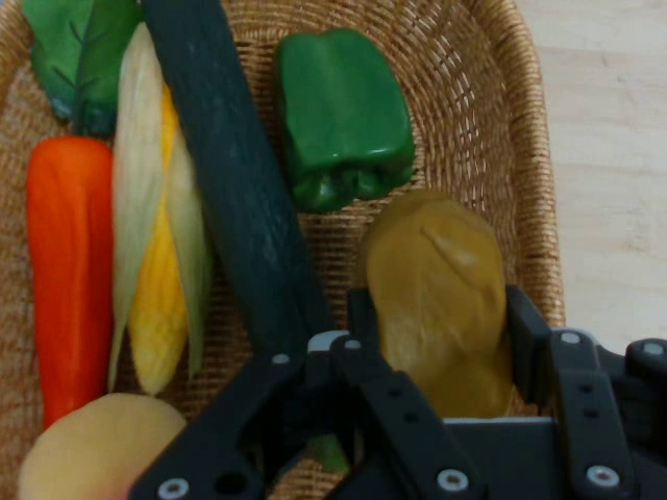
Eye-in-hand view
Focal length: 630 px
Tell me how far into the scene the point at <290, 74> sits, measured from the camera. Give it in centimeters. 29.4 centimeters
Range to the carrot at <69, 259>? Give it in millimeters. 293 millimeters
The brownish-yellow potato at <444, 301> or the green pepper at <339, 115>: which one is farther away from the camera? The green pepper
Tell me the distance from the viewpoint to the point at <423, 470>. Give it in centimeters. 9.8 centimeters
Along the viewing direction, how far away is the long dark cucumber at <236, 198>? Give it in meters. 0.271 meters
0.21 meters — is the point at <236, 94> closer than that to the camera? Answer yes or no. No
